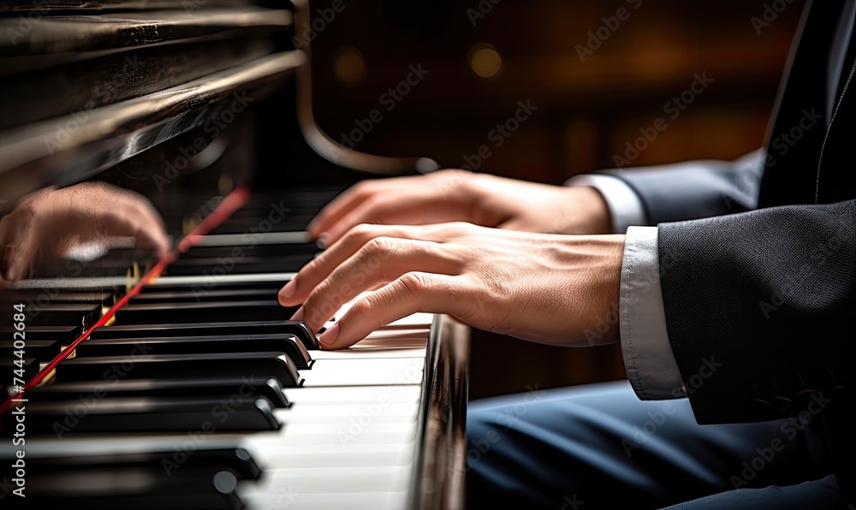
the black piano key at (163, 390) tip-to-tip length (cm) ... 8.9
